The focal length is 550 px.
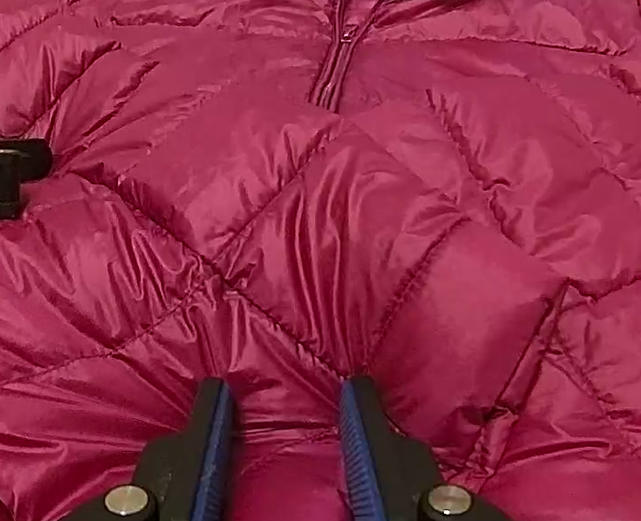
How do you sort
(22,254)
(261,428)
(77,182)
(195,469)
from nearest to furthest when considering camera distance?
(195,469), (261,428), (22,254), (77,182)

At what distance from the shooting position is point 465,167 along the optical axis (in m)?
0.15

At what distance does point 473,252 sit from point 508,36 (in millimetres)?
153

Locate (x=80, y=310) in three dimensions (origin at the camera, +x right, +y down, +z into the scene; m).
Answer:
(-0.059, 0.012, 0.127)

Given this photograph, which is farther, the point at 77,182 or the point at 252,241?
the point at 77,182

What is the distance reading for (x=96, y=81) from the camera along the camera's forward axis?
19.7cm

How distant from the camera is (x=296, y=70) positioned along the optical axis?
20.3 cm

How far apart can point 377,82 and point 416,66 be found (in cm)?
2.1

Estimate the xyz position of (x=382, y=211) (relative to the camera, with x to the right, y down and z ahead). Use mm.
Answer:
(15, -11, 130)

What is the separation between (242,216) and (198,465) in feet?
0.23

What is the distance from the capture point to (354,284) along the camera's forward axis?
12.4cm

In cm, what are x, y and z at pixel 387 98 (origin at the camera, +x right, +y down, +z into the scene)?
(2.3, -5.5, 18.4)

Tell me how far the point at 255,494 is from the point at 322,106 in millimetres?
127

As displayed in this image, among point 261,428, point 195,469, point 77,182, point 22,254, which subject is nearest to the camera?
point 195,469

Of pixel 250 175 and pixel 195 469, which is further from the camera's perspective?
pixel 250 175

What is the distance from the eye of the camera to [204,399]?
10.4 cm

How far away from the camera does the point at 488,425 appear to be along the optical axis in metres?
0.11

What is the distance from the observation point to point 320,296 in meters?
0.13

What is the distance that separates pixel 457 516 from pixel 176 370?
0.07 metres

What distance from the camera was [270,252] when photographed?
13.1 centimetres

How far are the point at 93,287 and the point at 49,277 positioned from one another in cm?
1.5

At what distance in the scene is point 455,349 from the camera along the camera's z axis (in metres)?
0.11
